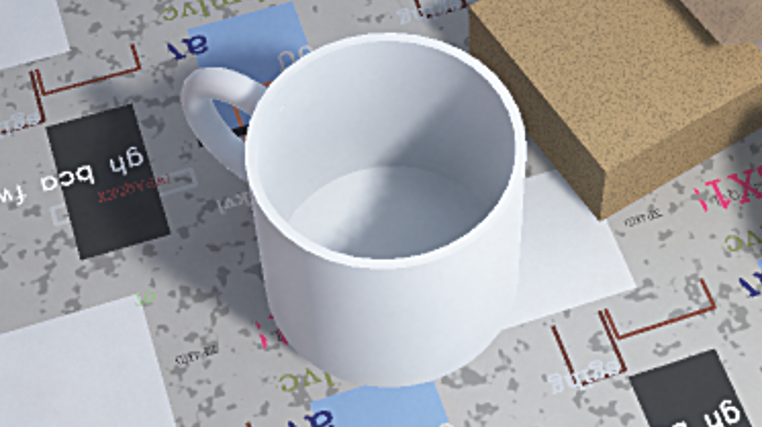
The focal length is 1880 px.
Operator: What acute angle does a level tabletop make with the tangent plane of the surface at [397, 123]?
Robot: 90 degrees
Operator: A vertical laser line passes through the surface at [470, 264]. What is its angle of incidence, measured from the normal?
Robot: 90 degrees
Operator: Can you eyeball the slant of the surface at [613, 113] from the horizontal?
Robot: 0 degrees
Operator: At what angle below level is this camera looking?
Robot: 59 degrees
